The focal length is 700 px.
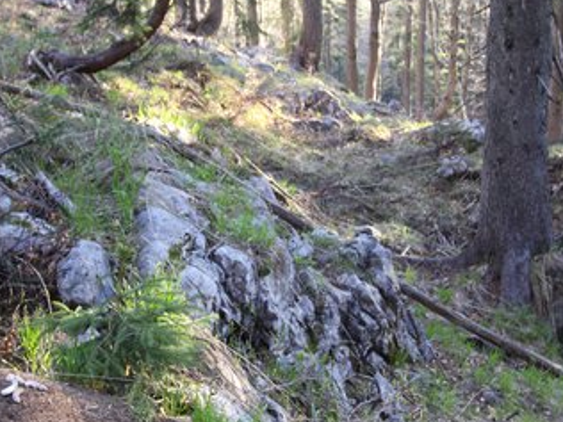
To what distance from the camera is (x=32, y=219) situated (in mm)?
3664

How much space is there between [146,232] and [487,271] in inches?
170

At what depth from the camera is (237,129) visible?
9.89m

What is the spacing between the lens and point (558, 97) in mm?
10852

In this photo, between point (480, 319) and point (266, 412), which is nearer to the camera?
point (266, 412)

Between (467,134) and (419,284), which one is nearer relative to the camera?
(419,284)

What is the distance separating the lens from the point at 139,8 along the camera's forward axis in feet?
24.2

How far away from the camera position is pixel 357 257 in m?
5.27

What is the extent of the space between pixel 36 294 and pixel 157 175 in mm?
1663

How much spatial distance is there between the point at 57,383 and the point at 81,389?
10 centimetres

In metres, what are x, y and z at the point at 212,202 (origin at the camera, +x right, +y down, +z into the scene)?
(-0.47, -0.06, 4.76)

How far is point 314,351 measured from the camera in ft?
13.7

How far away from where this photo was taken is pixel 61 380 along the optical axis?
2.69 metres

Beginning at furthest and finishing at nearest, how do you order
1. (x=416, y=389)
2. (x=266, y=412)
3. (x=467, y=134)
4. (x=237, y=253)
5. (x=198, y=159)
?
(x=467, y=134) → (x=198, y=159) → (x=416, y=389) → (x=237, y=253) → (x=266, y=412)

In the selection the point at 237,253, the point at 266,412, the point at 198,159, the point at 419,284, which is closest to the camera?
the point at 266,412

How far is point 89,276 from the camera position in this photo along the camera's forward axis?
3.31 meters

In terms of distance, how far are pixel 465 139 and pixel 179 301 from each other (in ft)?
27.2

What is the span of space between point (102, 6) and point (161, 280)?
506 cm

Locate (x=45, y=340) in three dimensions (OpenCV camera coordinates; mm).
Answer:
(-961, 529, 2869)

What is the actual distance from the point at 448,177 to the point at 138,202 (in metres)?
6.53

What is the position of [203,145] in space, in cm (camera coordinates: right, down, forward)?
(-77, -65, 693)

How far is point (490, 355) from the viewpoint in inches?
232
